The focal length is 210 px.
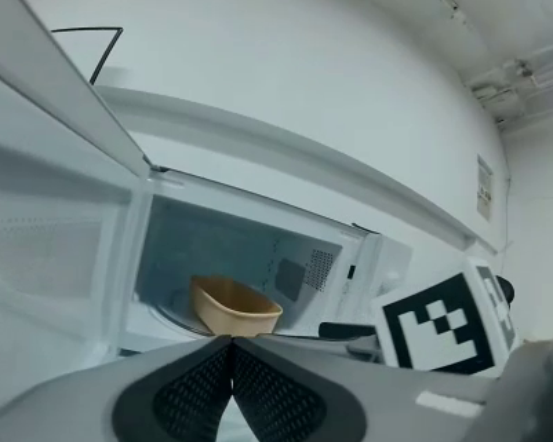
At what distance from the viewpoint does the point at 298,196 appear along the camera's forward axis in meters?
1.194

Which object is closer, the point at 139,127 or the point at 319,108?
the point at 139,127

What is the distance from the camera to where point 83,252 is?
0.351 ft

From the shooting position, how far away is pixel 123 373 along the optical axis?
0.050 meters

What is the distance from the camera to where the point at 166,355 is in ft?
0.220

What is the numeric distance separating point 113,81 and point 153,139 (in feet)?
1.206

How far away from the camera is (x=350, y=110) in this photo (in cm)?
114.3

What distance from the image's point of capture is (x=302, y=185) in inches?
47.33

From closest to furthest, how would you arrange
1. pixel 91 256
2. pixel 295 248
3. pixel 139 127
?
pixel 91 256 < pixel 295 248 < pixel 139 127

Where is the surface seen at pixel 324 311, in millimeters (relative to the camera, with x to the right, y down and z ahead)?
(82, 145, 323)

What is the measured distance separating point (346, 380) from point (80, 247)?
0.169 metres

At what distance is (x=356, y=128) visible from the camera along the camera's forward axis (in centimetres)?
114.9

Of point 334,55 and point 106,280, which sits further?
point 334,55

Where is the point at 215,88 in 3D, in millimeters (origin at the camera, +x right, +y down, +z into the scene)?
(-267, -649, 894)

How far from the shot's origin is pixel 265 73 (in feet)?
3.214

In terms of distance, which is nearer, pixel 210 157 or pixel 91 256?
pixel 91 256

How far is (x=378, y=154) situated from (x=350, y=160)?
0.645 feet

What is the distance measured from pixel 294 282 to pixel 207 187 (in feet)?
0.894

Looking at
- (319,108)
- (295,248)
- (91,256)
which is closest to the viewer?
(91,256)

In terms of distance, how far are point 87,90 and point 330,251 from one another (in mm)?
355

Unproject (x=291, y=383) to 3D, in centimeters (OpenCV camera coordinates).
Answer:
(0.8, 5.8, 6.4)

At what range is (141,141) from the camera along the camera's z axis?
2.989ft

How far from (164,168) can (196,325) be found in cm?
22.3
